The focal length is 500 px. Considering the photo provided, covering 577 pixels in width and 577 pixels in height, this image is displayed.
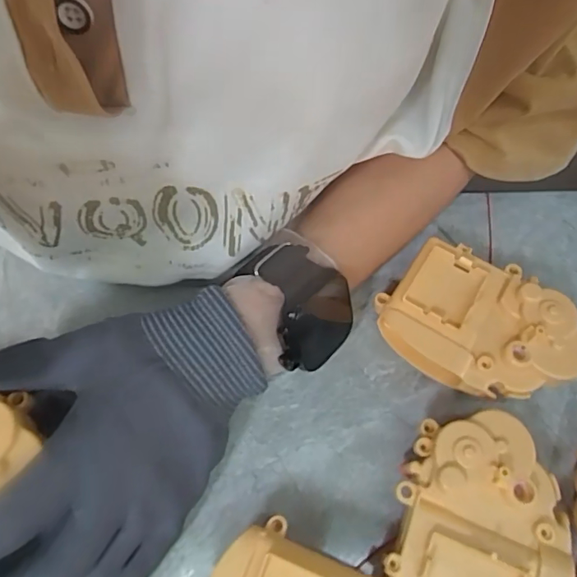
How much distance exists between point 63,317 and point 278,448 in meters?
0.142

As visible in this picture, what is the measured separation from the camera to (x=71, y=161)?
0.609 ft

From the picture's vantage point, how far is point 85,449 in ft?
0.636

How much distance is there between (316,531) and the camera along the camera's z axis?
245mm

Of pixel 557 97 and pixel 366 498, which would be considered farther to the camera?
pixel 366 498

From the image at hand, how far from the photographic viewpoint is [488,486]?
222mm

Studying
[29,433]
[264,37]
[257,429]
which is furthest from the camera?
[257,429]

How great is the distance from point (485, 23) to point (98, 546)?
0.870 feet

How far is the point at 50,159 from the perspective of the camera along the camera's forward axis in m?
0.184

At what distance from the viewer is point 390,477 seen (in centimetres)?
25.5

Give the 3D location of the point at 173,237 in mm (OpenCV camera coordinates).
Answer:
(-57, -26, 250)

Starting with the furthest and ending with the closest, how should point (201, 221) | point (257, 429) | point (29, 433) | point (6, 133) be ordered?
point (257, 429), point (201, 221), point (29, 433), point (6, 133)

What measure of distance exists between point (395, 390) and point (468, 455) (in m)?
0.058

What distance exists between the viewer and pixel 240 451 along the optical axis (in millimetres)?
261

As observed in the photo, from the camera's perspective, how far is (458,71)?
21.4 centimetres

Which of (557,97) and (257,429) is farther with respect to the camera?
(257,429)

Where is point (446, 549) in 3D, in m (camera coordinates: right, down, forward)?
(0.066, 0.108, 0.210)

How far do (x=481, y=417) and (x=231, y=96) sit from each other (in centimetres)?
17.8

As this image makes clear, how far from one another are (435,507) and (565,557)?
58 mm

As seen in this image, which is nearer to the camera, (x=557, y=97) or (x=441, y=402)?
(x=557, y=97)

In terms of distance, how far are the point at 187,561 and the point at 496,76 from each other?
26.0 centimetres

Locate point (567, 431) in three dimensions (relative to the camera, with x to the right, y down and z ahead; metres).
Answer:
(0.150, 0.076, 0.265)

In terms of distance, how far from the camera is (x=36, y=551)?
7.62 inches
